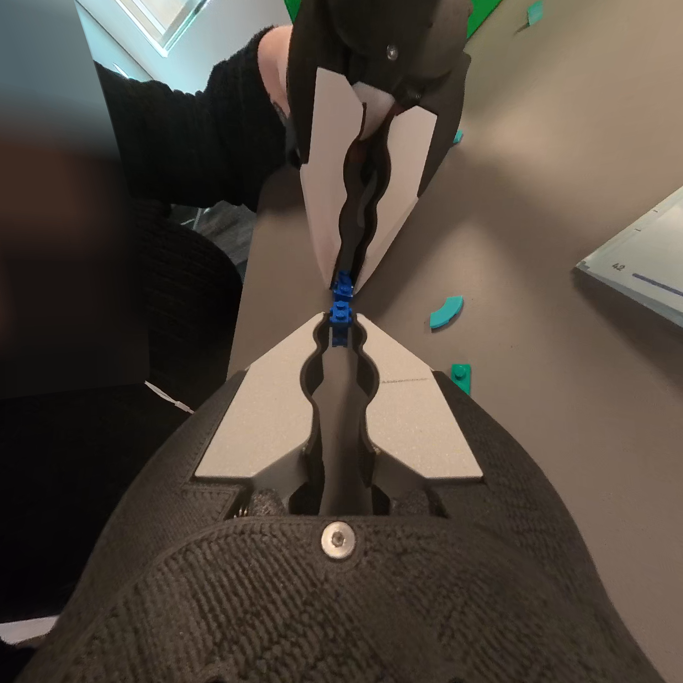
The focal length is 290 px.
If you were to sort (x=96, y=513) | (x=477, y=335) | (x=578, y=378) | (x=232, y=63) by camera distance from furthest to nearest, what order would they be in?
(x=232, y=63)
(x=96, y=513)
(x=477, y=335)
(x=578, y=378)

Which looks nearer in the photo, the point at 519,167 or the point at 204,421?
the point at 204,421

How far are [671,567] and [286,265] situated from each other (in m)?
0.254

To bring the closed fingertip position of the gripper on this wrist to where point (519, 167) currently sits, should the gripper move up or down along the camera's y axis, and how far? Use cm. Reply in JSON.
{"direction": "up", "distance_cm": 8.3}

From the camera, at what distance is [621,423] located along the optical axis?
10.0cm

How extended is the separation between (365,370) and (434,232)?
11.5 cm

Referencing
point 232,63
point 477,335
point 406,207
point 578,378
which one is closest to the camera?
point 578,378

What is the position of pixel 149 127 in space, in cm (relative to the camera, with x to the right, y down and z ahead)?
(-17.8, -19.8, 26.6)

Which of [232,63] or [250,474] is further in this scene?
[232,63]

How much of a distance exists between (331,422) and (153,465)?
0.106 m

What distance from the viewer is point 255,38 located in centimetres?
21.1

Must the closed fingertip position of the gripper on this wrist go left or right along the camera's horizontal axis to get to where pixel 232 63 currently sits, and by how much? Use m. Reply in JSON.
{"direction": "left", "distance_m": 0.093}

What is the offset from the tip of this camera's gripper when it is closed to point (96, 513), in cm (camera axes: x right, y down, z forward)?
(-15.5, 12.3, 2.9)

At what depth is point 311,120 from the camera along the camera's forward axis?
0.138 meters

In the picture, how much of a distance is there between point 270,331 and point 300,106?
142 millimetres

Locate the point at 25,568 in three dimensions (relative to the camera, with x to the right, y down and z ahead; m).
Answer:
(-0.182, 0.131, 0.165)

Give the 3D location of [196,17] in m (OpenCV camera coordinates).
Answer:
(-1.025, -2.287, 2.025)

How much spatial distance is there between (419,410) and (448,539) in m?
0.034

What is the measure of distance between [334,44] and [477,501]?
7.41 inches

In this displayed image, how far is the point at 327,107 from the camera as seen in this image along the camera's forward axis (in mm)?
138

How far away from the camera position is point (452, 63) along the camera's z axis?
0.143 m

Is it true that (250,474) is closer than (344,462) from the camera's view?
Yes

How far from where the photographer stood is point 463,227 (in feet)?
0.539

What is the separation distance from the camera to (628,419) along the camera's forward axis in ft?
0.326

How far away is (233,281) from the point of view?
0.296m

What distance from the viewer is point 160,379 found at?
8.37 inches

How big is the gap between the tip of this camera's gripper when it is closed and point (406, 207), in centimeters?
7.1
